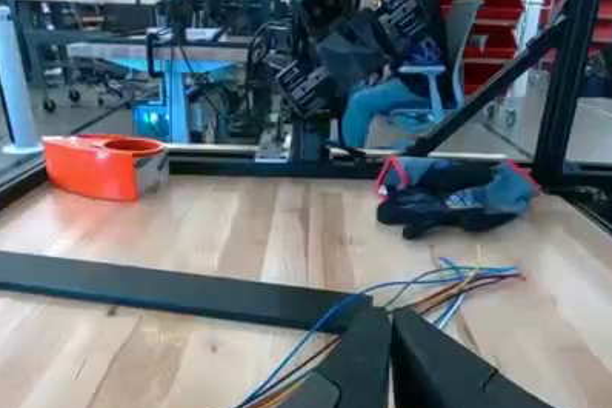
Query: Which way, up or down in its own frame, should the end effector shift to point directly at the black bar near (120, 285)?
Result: Down.
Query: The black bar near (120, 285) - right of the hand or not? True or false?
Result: False.
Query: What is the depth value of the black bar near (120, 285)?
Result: 43.6 centimeters.
